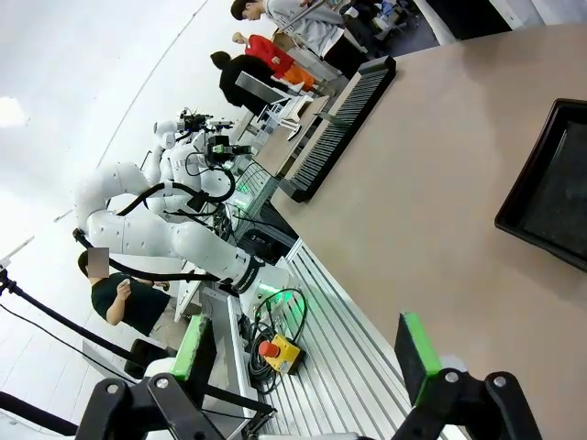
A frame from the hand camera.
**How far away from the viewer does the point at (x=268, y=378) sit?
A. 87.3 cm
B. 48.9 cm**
A

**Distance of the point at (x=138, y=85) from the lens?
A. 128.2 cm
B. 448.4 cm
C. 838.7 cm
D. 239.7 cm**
B

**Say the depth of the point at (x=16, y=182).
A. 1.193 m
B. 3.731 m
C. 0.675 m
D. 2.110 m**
B

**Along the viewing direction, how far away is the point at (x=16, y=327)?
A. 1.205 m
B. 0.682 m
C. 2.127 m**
C

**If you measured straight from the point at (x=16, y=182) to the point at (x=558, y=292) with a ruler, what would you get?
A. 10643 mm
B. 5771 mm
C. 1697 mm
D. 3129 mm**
B

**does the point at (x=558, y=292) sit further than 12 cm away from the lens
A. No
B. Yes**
B

